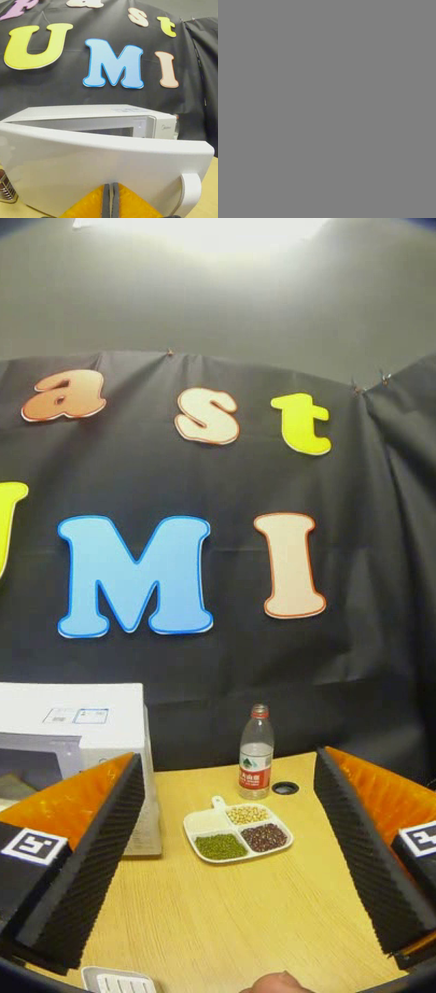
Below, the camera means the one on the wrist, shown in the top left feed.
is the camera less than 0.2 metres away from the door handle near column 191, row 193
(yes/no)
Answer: yes
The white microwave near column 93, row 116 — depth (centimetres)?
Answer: 25.8 centimetres
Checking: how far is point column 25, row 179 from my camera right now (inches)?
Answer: 6.3 inches
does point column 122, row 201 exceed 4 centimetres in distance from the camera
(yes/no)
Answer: yes
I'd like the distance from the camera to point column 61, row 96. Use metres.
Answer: 0.582 metres
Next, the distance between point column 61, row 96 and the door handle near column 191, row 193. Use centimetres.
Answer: 60.0 centimetres
